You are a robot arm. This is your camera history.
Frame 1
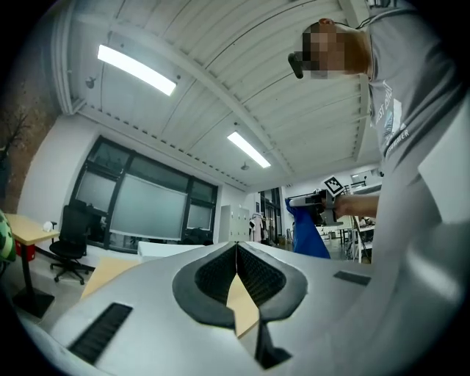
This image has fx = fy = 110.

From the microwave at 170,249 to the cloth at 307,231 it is 0.65 metres.
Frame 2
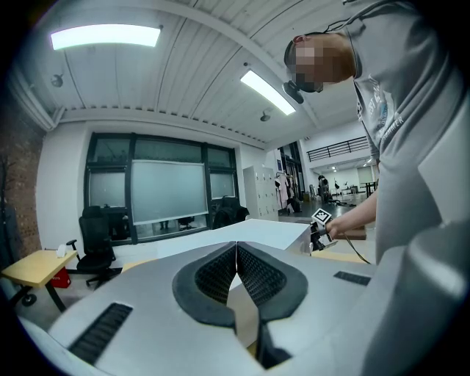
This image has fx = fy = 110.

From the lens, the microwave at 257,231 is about 0.38 metres away.
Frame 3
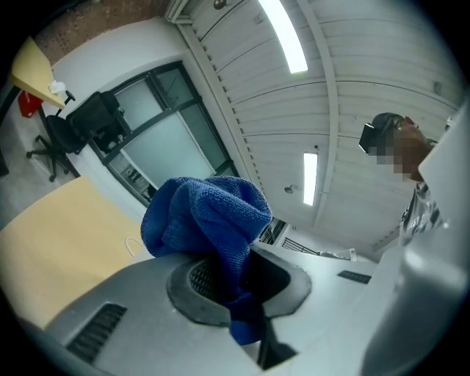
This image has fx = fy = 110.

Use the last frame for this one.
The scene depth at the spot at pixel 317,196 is 2.21 metres.
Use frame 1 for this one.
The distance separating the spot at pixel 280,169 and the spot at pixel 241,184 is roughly 1.62 metres.
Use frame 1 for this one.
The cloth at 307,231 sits 0.29 metres from the camera.
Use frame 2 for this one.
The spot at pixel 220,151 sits 3.26 metres from the camera.
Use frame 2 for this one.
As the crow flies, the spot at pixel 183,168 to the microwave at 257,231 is 2.56 metres.
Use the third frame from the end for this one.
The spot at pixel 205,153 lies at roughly 2.75 metres from the camera.
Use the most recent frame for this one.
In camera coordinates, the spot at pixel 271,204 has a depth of 3.98 metres.
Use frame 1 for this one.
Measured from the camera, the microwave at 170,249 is 0.51 metres away.
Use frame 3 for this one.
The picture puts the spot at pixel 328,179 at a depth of 1.56 metres.
